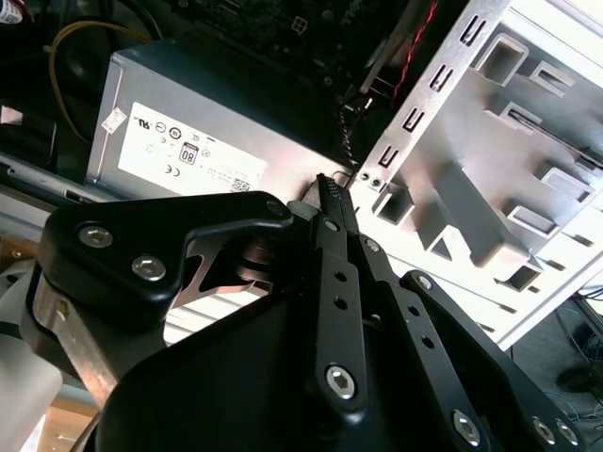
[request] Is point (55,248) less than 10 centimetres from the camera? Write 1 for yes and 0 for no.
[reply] 1
